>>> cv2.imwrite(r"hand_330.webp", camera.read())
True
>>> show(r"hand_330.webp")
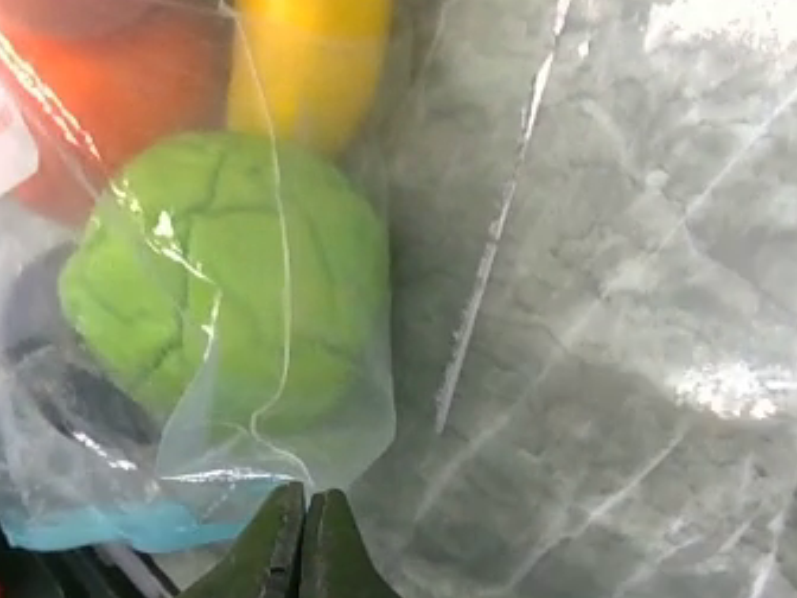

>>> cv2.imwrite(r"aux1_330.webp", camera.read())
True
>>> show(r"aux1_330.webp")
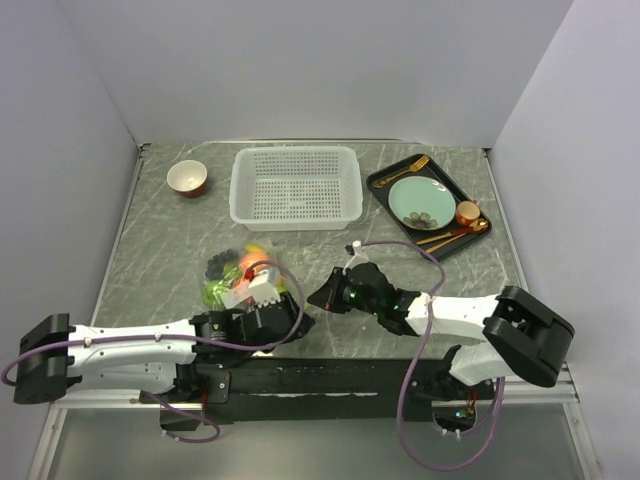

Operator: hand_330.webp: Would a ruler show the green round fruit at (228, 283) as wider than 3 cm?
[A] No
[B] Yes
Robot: [B]
